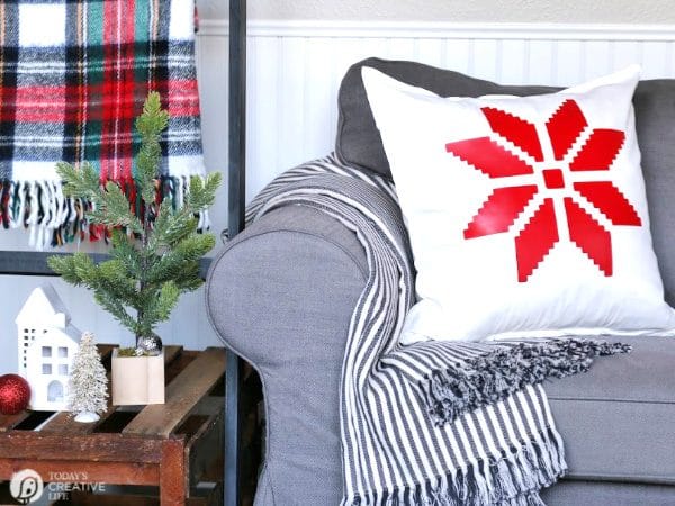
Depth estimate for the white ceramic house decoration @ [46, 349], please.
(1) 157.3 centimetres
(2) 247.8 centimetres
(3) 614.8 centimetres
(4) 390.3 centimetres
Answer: 2
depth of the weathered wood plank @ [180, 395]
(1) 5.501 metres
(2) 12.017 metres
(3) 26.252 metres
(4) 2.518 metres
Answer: 4
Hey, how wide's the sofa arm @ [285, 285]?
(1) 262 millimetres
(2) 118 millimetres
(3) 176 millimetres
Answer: 1
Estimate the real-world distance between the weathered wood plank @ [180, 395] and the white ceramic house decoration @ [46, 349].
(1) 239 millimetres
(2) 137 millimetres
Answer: 1
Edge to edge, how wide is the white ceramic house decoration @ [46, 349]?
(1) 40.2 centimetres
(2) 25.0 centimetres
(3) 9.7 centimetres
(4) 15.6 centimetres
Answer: 3
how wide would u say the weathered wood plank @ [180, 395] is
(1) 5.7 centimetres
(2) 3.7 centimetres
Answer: 1
